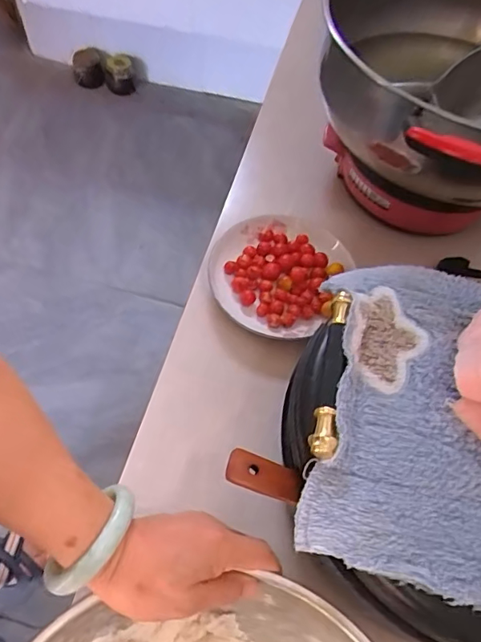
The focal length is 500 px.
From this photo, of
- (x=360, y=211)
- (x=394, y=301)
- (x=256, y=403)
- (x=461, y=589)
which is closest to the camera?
(x=461, y=589)

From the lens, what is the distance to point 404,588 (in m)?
0.316

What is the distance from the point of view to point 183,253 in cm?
143.7

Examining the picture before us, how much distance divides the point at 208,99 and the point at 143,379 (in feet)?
3.891

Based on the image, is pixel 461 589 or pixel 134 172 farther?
pixel 134 172

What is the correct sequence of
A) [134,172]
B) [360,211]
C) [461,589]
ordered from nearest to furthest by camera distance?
[461,589] → [360,211] → [134,172]

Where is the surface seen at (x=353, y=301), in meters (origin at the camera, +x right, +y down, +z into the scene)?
(0.088, -0.015, 0.390)

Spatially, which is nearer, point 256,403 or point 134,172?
point 256,403

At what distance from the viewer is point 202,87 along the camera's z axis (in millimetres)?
1873

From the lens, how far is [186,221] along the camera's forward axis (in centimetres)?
147.6

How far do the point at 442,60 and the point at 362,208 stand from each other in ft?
0.736

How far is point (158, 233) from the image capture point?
147.5 centimetres

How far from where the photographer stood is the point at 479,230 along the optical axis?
0.651 m

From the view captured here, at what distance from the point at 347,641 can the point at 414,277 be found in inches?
11.46

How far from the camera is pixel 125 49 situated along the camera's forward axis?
1.682m

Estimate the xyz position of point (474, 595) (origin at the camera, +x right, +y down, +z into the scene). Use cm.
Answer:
(14.5, 16.9, 30.7)

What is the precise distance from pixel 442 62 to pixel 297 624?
0.686 m

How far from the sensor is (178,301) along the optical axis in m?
1.380

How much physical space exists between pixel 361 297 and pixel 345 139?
24.7 centimetres

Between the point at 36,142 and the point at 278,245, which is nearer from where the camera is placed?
the point at 278,245

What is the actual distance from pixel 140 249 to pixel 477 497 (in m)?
1.258

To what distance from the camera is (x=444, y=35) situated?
0.659m

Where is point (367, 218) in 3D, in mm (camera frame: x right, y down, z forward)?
(171, -138, 669)
